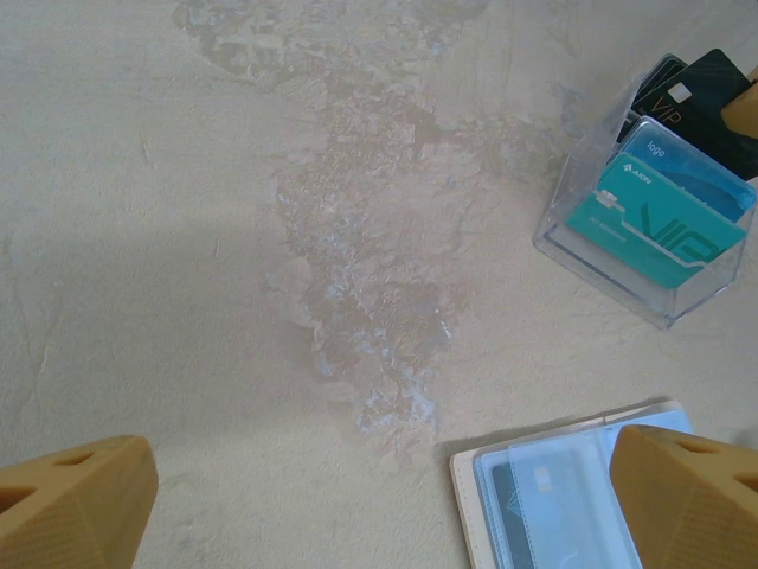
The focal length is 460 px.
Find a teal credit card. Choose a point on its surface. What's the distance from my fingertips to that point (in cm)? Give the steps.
Where the fingertips would meet: pixel (378, 450), depth ≈ 9.4 cm
Teal credit card: pixel (637, 216), depth ≈ 28.7 cm
Forward = object depth − fingertip depth = 28.7 − 9.4 = 19.3 cm
Right of the fingertips ≈ 16.4 cm
Down from the fingertips ≈ -7.5 cm
Total distance = √(forward² + right² + down²) = √(19.3² + 16.4² + (-7.5)²) = 26.4 cm
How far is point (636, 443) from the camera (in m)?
0.084
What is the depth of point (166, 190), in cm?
23.3
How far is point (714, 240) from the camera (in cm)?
28.7
